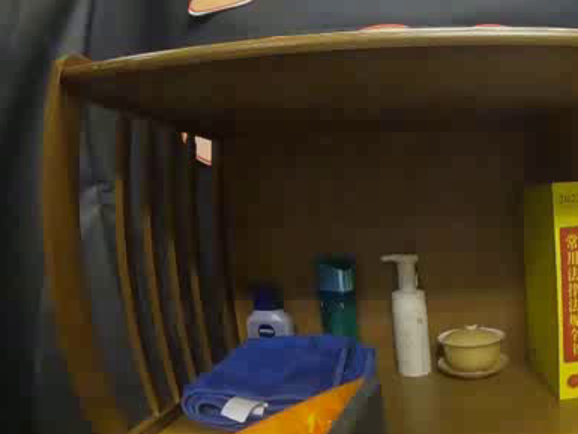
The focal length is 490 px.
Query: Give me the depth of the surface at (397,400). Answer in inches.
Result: 21.1 in
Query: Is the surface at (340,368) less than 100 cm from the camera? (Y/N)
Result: Y
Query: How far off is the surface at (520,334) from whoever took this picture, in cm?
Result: 60.7 cm
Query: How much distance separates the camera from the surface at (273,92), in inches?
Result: 17.5 in
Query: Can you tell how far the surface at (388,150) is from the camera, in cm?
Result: 66.0 cm
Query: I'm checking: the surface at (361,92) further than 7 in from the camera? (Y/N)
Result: Y
